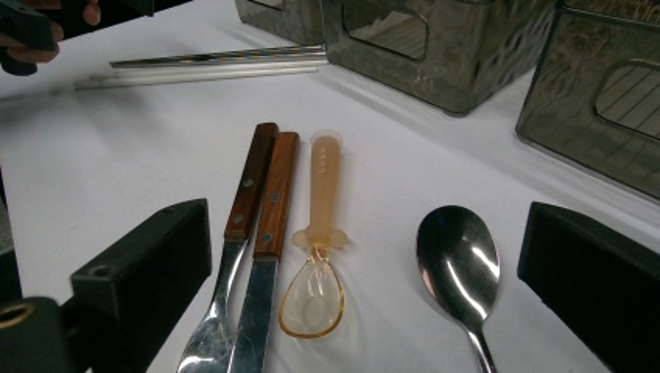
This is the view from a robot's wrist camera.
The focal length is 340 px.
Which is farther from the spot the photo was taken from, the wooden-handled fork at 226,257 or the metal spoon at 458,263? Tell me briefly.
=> It's the wooden-handled fork.
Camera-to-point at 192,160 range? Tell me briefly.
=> Estimated at 9.3 in.
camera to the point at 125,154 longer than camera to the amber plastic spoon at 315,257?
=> Yes.
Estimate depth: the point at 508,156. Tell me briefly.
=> The depth is 7.8 in.
